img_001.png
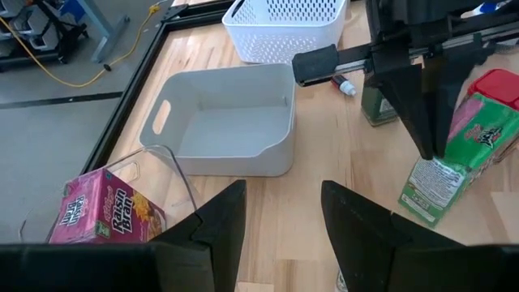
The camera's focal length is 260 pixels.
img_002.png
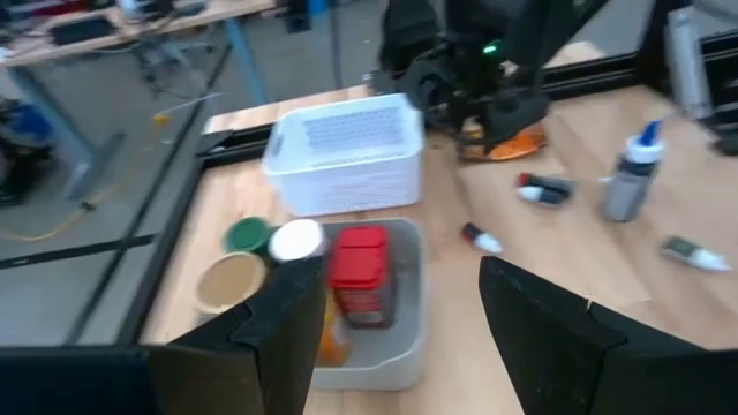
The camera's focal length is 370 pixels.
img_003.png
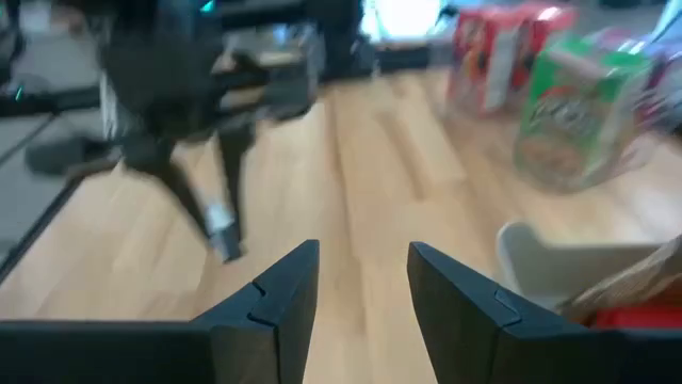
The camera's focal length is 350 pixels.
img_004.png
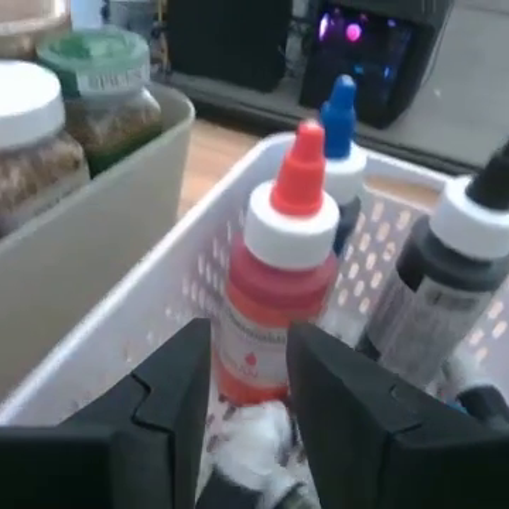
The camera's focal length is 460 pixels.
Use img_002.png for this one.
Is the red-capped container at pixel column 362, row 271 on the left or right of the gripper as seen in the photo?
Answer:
Left
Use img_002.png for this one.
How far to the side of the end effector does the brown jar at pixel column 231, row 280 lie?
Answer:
Left by 12.4 cm
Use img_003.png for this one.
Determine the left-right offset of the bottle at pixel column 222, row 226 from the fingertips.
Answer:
Left by 9.7 cm
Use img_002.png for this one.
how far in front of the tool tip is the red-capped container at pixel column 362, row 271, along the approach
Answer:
Around 18.5 cm
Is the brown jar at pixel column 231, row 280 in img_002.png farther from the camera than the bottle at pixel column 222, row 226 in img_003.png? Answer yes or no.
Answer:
Yes
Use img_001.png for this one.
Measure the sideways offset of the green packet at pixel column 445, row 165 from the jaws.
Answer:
Right by 12.7 cm
